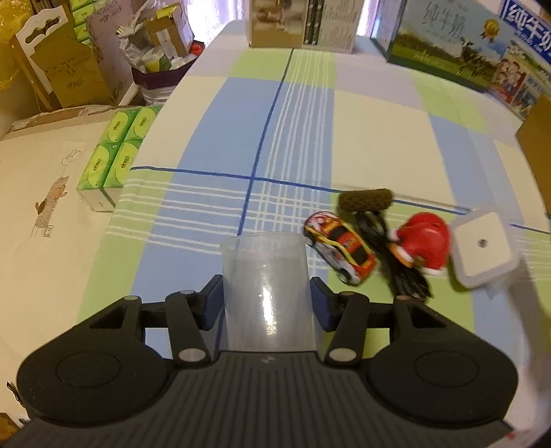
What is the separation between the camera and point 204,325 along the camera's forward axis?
0.325ft

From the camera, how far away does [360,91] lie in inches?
12.19

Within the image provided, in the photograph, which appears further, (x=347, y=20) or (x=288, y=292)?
(x=347, y=20)

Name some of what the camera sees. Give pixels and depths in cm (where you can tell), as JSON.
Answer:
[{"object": "white square lid", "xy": [482, 249], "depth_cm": 16.0}, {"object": "cloth", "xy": [293, 145], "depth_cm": 25.3}, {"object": "clear cup", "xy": [267, 289]}, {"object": "red toy", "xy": [422, 243], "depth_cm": 14.6}]

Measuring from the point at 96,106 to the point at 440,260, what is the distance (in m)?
1.041

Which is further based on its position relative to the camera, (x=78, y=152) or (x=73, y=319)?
(x=78, y=152)

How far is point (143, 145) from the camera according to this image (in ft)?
0.818

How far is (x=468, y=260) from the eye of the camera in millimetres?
167

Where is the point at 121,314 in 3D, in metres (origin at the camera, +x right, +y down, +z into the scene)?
(-0.055, 0.036, 0.080)

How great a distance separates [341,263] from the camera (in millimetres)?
179

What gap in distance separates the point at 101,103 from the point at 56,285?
0.688m

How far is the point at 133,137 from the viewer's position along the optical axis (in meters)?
0.503

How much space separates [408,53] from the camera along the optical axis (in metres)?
0.343

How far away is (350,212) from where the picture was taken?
198 mm

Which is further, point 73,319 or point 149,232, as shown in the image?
point 73,319

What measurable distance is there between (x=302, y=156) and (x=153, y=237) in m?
0.156

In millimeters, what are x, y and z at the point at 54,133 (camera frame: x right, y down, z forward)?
(-802, -323, 676)

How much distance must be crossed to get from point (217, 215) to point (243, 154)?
0.235 ft
